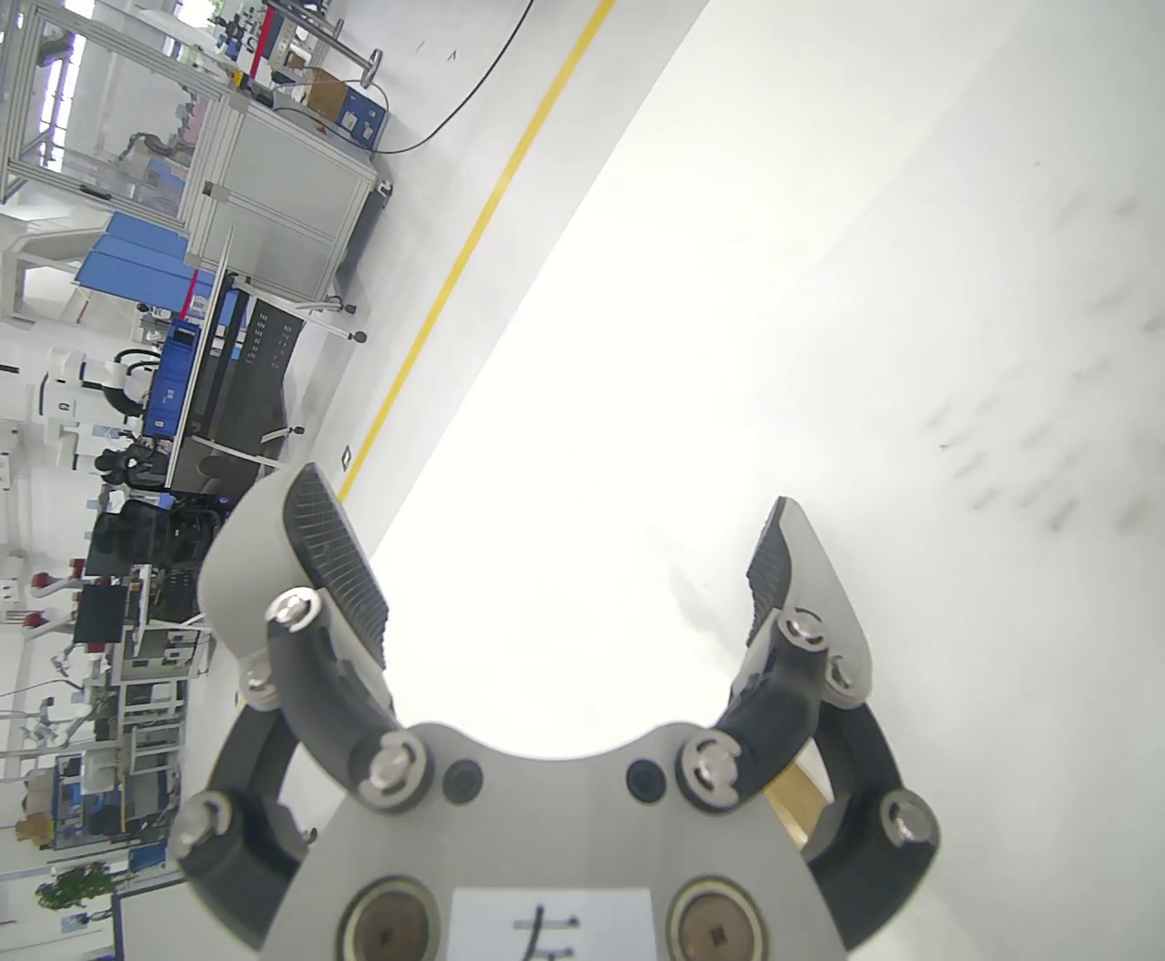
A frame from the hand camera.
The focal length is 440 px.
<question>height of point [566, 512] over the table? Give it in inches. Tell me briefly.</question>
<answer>It's 0.0 inches up.</answer>
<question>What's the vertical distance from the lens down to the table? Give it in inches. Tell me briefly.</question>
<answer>The camera is at 8.6 inches.</answer>
